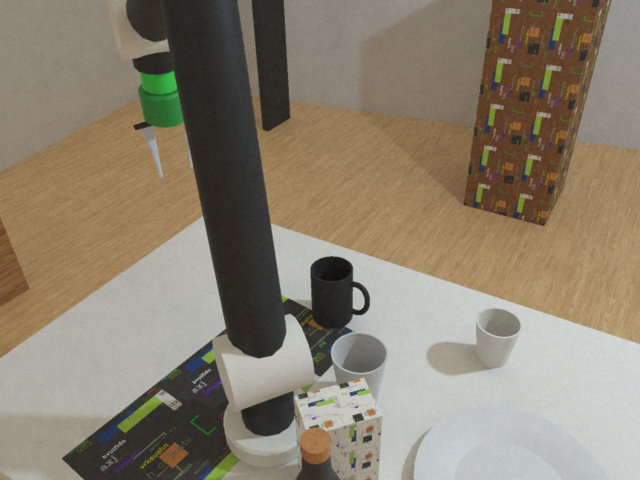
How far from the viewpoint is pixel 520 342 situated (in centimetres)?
97.2

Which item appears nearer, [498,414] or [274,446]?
[274,446]

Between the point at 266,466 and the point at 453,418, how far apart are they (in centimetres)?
27.9

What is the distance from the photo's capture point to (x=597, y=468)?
0.75 m

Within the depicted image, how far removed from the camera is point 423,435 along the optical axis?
2.694ft

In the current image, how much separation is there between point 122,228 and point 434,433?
2.21 m

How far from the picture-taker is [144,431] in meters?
0.84

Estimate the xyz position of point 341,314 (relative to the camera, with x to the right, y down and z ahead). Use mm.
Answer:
(38, 131, 993)

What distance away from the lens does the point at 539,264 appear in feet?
7.80

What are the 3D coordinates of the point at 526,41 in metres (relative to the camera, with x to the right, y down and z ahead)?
(0.830, -0.798, 2.250)

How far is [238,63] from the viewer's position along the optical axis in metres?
0.57

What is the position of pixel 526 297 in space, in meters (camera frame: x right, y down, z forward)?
(0.812, 0.225, 2.208)

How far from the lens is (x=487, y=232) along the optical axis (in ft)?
8.48

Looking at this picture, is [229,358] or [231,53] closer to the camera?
[231,53]

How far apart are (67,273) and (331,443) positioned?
6.770 feet

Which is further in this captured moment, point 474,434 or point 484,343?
point 484,343

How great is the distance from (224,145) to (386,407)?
1.620 ft

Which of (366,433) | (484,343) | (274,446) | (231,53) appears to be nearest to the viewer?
(231,53)

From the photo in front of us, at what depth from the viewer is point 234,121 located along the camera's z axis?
0.59 m

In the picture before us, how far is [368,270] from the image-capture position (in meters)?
1.15

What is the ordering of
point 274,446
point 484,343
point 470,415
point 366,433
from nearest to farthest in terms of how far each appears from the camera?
point 366,433 → point 274,446 → point 470,415 → point 484,343

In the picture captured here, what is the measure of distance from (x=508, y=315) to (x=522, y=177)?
5.853 ft

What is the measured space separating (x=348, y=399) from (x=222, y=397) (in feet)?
0.94
